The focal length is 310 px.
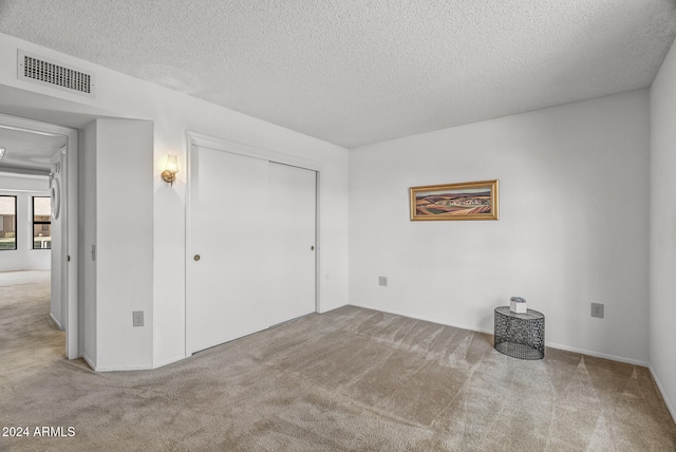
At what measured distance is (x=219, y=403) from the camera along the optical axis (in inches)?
82.7

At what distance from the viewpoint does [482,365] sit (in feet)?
8.76

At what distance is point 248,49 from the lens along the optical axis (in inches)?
83.4

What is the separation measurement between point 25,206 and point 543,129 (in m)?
10.8

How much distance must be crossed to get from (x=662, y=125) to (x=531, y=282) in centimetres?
168

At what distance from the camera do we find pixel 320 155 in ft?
14.3

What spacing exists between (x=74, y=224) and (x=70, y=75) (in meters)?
1.34

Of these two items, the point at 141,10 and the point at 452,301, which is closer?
the point at 141,10

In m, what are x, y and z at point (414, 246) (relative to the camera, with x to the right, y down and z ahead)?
(1.02, 0.27, 4.12)

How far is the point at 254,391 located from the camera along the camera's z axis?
227 cm

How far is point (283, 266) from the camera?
12.8 ft

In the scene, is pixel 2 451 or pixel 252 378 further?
pixel 252 378

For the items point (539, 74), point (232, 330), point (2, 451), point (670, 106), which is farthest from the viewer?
point (232, 330)

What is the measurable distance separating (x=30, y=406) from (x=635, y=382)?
434 cm

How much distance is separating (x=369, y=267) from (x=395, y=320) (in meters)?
0.88

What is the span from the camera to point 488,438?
177 cm

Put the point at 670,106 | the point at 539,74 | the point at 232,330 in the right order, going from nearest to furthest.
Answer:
the point at 670,106 < the point at 539,74 < the point at 232,330

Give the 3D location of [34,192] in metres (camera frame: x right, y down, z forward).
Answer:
(-7.47, -0.82, 7.64)

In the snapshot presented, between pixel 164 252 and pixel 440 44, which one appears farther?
pixel 164 252

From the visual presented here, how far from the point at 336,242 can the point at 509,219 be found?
7.46ft

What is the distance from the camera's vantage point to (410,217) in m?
4.14

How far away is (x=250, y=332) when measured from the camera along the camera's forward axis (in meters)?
3.47

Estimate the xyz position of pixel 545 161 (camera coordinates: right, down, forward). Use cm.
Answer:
(212, -66, 317)
